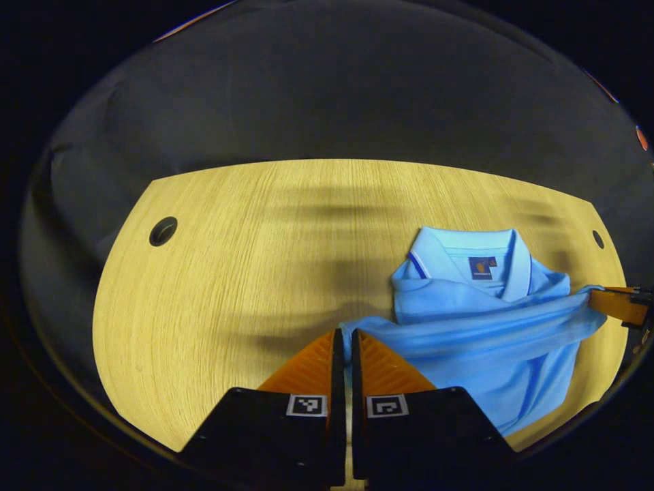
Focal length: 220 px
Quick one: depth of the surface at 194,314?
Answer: roughly 8.0 in
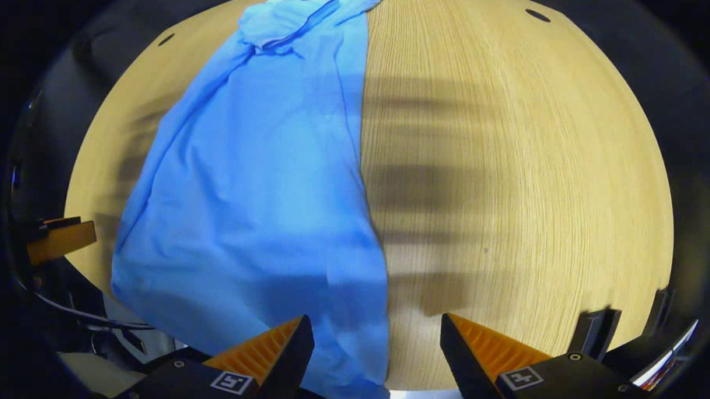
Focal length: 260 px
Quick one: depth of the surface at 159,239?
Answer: roughly 6.7 in
